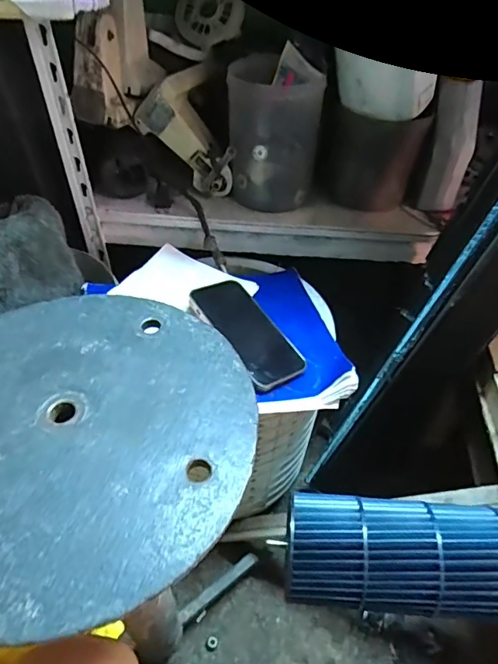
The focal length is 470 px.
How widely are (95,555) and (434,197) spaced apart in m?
0.652

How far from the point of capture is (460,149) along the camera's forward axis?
24.84 inches

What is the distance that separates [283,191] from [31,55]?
1.147 feet

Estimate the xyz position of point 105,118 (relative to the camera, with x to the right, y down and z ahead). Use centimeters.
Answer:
(-20.4, -30.5, 66.8)

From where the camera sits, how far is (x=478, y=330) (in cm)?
53.2

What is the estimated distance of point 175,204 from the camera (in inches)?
27.49

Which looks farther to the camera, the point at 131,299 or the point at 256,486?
the point at 256,486

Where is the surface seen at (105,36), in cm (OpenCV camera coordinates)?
(-19.0, -39.0, 61.7)

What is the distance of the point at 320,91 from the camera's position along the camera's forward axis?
0.609 metres

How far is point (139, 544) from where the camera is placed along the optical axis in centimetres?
22.1

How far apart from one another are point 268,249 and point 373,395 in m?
0.256

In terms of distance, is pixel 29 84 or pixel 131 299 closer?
pixel 131 299

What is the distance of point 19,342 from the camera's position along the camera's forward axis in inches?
12.00

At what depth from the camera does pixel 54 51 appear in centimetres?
53.3

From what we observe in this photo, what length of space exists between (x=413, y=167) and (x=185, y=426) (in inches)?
22.45

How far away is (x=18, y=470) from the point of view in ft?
0.798

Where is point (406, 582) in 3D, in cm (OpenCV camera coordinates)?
(12.2, 19.4, 36.2)

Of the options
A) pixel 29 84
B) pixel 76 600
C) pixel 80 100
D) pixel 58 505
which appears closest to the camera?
pixel 76 600

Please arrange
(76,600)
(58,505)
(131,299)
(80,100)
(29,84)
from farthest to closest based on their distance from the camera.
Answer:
(80,100) → (29,84) → (131,299) → (58,505) → (76,600)

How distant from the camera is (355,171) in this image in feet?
2.293

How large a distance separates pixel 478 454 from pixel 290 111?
511mm

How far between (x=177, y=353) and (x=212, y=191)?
18.32 inches

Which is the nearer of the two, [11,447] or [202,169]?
[11,447]
